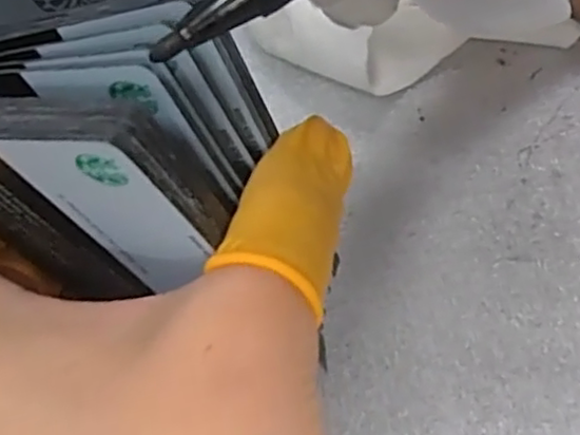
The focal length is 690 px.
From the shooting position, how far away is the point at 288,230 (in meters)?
0.12

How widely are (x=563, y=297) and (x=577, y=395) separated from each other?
26 mm

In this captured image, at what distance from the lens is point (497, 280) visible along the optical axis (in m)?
0.19

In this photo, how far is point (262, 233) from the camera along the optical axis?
0.378ft

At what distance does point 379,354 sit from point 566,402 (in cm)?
4.6

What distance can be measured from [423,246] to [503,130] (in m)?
0.05

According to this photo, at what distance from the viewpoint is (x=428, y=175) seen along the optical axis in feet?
0.69

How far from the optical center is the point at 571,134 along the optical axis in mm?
219

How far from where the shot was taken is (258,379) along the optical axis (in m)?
0.10

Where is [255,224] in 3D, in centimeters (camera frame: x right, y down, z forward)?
(-0.5, 0.1, 11.6)

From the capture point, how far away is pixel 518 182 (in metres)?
0.21

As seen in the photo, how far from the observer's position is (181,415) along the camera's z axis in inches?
3.73

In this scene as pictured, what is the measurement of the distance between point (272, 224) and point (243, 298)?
0.051ft

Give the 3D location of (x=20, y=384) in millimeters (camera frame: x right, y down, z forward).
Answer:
(-36, 22, 98)

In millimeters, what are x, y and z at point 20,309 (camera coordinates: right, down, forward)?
(-41, 13, 110)

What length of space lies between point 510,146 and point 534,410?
8.3 centimetres

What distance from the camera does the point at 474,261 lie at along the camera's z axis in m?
0.19
